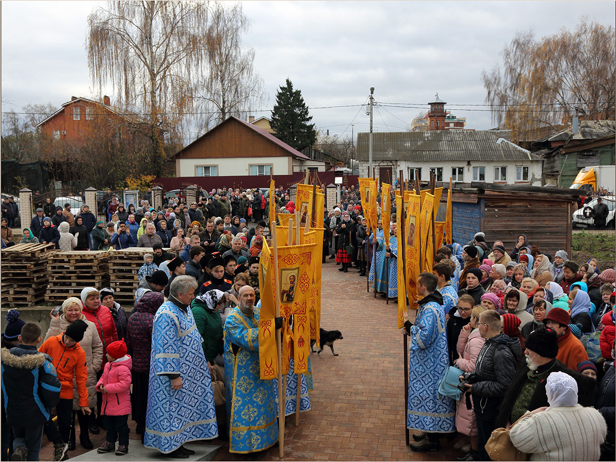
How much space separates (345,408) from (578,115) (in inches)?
1708

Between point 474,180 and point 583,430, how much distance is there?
45.9 metres

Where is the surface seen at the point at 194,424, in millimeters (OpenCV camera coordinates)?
(-1122, 1918, 5457)

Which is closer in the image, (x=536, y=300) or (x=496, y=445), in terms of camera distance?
(x=496, y=445)

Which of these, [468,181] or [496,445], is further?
[468,181]

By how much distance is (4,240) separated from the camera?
1201 cm

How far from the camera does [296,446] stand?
576 cm

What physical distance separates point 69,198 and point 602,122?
122ft

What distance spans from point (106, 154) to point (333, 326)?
28742 mm

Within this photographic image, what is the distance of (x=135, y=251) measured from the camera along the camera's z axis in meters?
9.53

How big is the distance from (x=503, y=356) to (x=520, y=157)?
44.1 meters

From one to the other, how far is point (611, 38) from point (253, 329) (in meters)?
42.9

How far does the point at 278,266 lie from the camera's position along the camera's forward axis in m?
5.52

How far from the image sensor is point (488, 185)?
15.2 meters

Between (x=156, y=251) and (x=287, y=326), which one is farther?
(x=156, y=251)

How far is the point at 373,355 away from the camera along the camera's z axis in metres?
8.91

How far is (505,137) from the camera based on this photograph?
168 feet

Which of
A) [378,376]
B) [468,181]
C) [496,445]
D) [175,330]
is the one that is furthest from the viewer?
[468,181]

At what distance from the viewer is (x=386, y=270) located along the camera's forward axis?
13148 mm

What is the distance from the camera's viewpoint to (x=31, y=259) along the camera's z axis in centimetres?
985

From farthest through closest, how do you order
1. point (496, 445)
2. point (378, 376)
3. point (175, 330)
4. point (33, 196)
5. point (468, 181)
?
point (468, 181), point (33, 196), point (378, 376), point (175, 330), point (496, 445)

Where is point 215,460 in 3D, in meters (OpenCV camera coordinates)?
(-0.93, 2.30, 5.50)

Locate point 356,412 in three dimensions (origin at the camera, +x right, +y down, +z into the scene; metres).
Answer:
(0.58, 2.19, 6.62)
